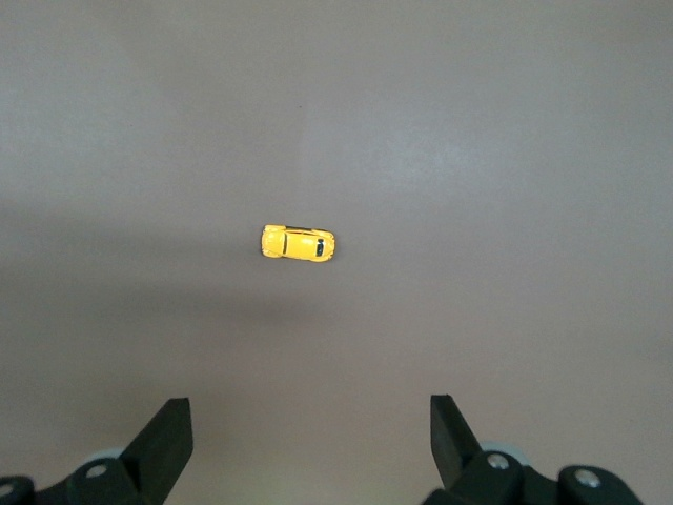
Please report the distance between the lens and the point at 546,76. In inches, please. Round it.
23
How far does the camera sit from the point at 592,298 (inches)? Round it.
24
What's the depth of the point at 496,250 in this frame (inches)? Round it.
24
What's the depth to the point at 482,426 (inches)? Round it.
26
